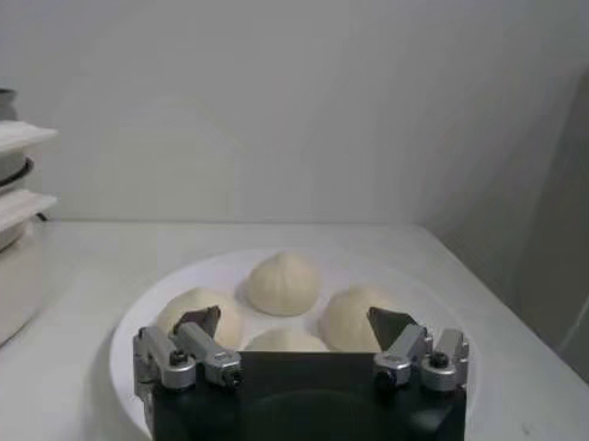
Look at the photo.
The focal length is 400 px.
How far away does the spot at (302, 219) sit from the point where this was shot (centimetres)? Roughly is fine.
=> 71
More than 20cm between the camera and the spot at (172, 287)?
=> Yes
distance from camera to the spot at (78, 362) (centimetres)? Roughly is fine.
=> 34
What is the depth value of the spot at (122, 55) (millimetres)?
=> 581
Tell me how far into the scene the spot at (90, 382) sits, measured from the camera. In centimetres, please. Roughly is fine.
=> 32
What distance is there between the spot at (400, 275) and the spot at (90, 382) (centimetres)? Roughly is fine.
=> 33
